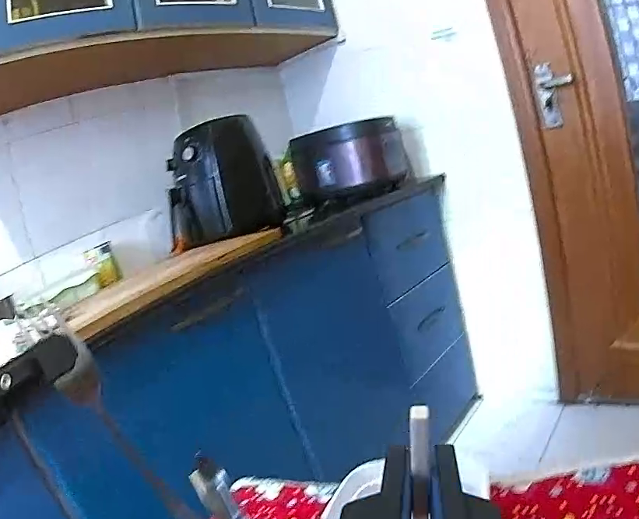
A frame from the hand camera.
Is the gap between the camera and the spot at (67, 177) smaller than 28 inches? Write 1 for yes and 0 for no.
0
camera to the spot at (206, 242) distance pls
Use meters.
1.100 meters
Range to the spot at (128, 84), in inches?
48.8 inches
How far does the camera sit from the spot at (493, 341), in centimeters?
147.2 centimeters
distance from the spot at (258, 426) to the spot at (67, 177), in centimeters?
79.6 centimeters
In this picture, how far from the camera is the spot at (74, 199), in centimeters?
111.4 centimeters
